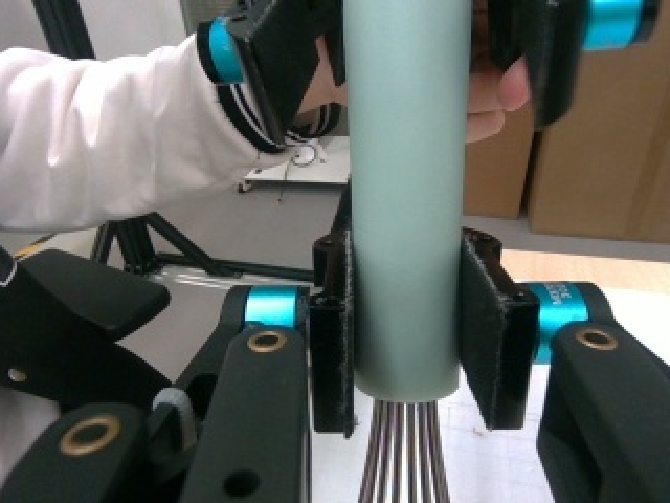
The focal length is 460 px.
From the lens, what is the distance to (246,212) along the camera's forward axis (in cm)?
224.2

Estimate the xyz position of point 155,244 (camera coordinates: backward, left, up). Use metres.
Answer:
(-1.964, 0.759, 0.031)

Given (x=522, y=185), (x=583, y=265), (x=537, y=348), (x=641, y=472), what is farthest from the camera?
(x=522, y=185)

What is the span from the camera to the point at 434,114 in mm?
86

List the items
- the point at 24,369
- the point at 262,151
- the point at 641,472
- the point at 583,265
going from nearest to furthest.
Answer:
the point at 641,472, the point at 262,151, the point at 24,369, the point at 583,265

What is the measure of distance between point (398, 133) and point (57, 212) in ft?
1.271

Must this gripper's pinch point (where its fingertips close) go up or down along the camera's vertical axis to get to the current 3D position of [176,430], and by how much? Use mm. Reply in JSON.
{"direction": "down", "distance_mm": 17}

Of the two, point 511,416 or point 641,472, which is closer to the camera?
point 641,472

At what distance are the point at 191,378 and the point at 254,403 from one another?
0.018 m

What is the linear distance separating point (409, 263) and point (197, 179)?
0.298 m

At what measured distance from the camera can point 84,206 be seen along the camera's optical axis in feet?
1.274

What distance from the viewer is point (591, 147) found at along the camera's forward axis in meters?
1.742

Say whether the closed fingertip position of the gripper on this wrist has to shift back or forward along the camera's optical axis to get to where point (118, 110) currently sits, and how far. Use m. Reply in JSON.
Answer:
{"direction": "forward", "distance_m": 0.233}

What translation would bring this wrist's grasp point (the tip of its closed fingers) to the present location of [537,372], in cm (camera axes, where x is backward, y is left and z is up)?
(-30.0, -17.4, -10.3)

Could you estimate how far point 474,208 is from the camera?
6.826 feet

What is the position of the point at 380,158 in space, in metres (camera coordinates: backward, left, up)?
(-0.090, -0.009, 0.018)

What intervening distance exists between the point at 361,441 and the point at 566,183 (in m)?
1.797

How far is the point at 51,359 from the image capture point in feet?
1.452

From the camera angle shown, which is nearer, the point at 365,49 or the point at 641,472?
the point at 641,472

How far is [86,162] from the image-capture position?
1.199 ft

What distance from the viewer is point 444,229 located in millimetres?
92

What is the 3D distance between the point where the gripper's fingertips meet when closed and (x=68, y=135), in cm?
34.7

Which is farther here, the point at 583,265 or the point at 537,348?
the point at 583,265

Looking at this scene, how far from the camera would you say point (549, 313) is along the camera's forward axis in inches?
3.05

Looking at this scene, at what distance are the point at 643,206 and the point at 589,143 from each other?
1.229ft

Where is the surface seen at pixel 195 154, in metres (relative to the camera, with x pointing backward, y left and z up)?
(-0.341, 0.103, 0.072)

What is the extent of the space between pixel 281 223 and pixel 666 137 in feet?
5.274
